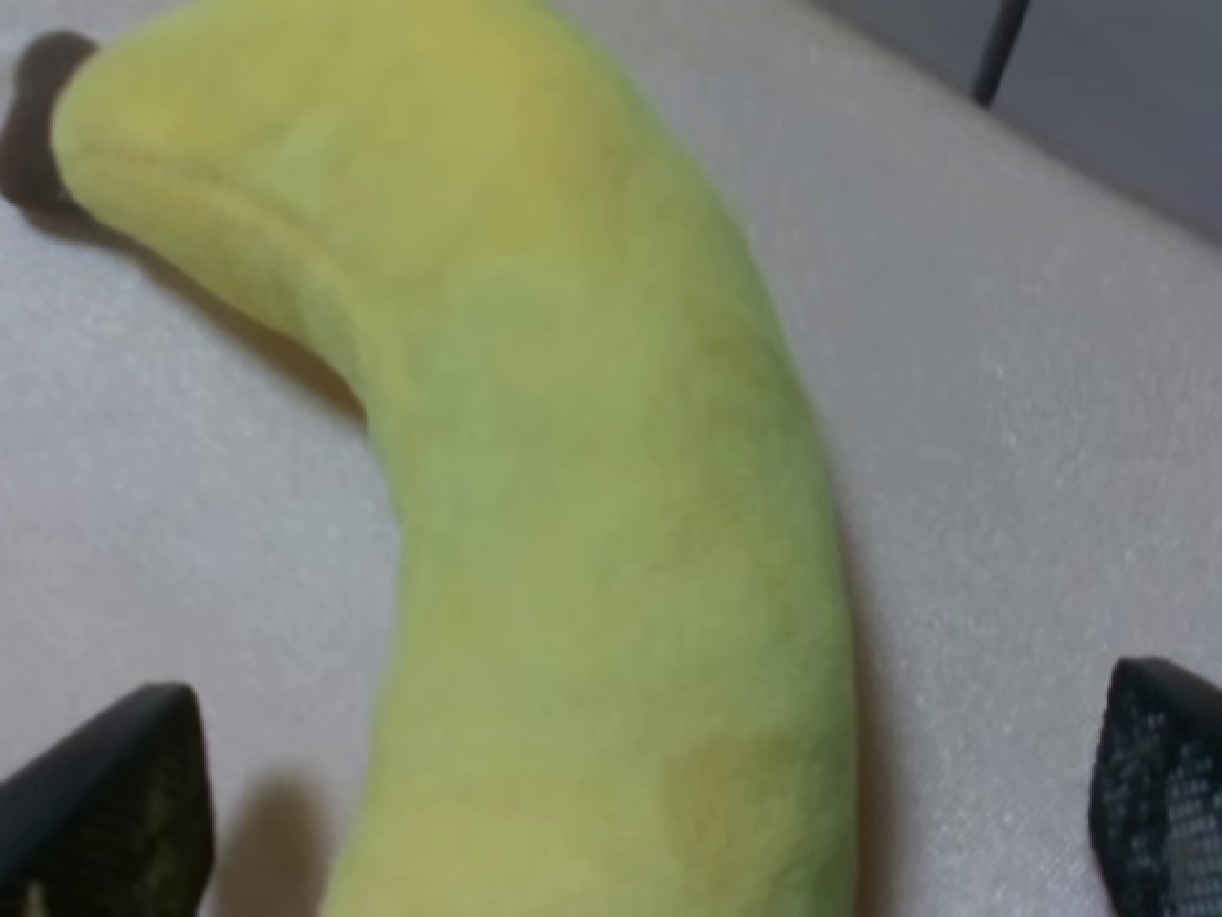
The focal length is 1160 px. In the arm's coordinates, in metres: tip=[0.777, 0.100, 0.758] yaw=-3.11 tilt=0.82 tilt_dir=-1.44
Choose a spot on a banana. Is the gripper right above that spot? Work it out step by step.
Banana: at (594, 495)
Spot straight below the gripper: (639, 749)
Error right in the picture ~ -0.002 m
Error up in the picture ~ 0.016 m
Picture right, in the arm's axes = (cos(yaw), sin(yaw)) = (cos(-3.11), sin(-3.11)) = (-1.000, -0.032)
Picture up, in the arm's axes = (-sin(yaw), cos(yaw)) = (0.032, -1.000)
Move = error right * picture right + error up * picture up = -0.002 * (-1.000, -0.032) + 0.016 * (0.032, -1.000) = (0.003, -0.016) m
Goal = tip + move = (0.777, 0.100) + (0.003, -0.016) = (0.780, 0.084) m
Length of the move = sqrt(0.003**2 + (-0.016)**2) = 0.016 m
Lined up (within 0.02 m)? 0.016 < 0.02, so yes
